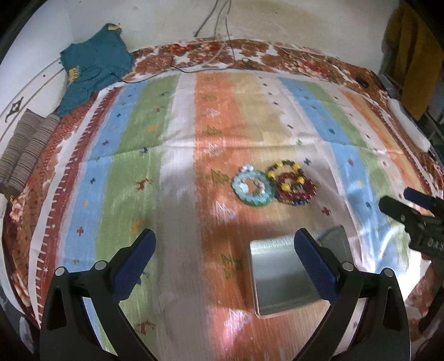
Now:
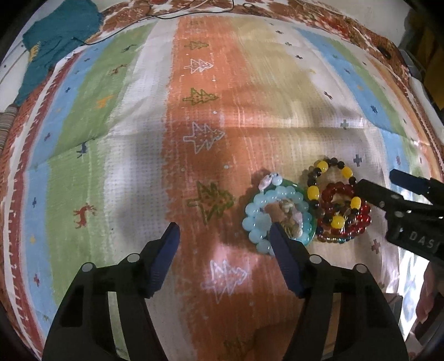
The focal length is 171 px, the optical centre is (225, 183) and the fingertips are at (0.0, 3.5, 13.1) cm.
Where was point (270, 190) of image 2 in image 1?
[247, 172]
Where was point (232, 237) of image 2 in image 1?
[227, 194]
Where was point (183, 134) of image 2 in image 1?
[204, 148]
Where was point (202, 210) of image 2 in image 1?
[213, 180]
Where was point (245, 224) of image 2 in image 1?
[234, 186]
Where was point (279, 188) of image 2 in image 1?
[251, 172]
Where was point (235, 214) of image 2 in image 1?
[229, 184]
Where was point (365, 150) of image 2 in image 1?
[315, 155]
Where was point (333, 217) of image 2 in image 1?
[282, 185]
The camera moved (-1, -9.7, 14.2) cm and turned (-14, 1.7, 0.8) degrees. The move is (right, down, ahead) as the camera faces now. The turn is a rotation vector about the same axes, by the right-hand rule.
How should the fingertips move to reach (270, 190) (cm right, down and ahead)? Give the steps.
In image 1: (247, 172)
Lens distortion: small
Without the rotation = (247, 172) rotated by (14, -1.7, -0.8) degrees = (242, 128)
Disparity in y = 128 - 190 = -62 px
Pixels from centre = 128 - 183 = -55 px
Depth = (focal length * move down - pixels from centre * move ahead) / disparity = (171 * (-9.7) - (-55) * 14.2) / (-62) = (-1658.7 - (-781)) / (-62) = -877.7 / (-62) = 14.2 cm
Right of the camera: about 3.9 cm
Down from the camera: about 0.6 cm
From the fingertips = (right, down, depth) - fingertips = (3.9, 0.6, 14.2) - (0.0, 3.5, 13.1) = (3.9, -2.9, 1.1) cm
Is that point where the fingertips would close? no
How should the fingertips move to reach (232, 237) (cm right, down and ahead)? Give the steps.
In image 1: (227, 194)
Lens distortion: small
Without the rotation = (227, 194) rotated by (14, -1.7, -0.8) degrees = (222, 152)
Disparity in y = 152 - 237 = -85 px
Pixels from centre = 152 - 183 = -31 px
Depth = (focal length * move down - pixels from centre * move ahead) / disparity = (171 * (-9.7) - (-31) * 14.2) / (-85) = (-1658.7 - (-440.2)) / (-85) = -1218.5 / (-85) = 14.3 cm
Right of the camera: about 0.7 cm
Down from the camera: about 4.7 cm
From the fingertips = (right, down, depth) - fingertips = (0.7, 4.7, 14.3) - (0.0, 3.5, 13.1) = (0.7, 1.2, 1.2) cm
Is that point where the fingertips would close? maybe
